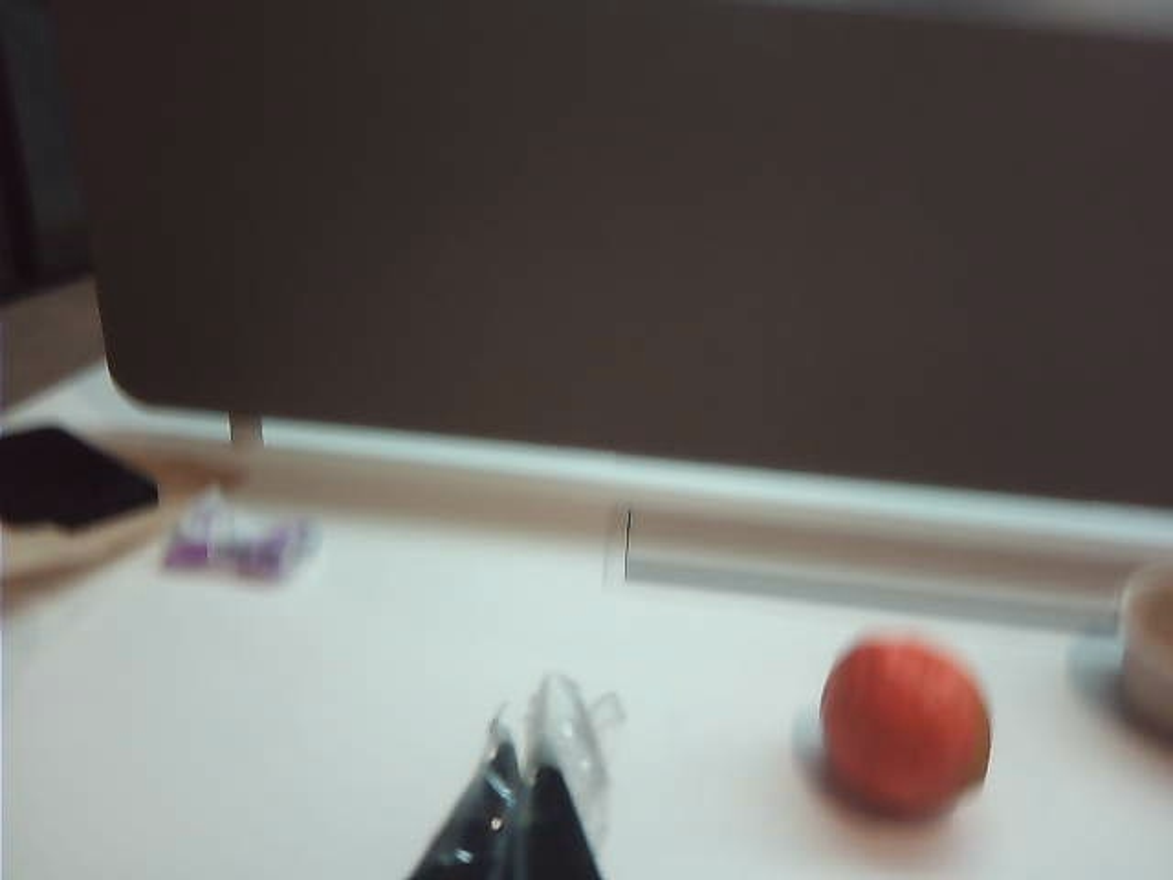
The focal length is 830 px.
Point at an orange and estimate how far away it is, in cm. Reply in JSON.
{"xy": [904, 723], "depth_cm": 35.5}
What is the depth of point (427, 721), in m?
0.411
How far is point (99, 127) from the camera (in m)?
0.570
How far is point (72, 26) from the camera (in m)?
0.538
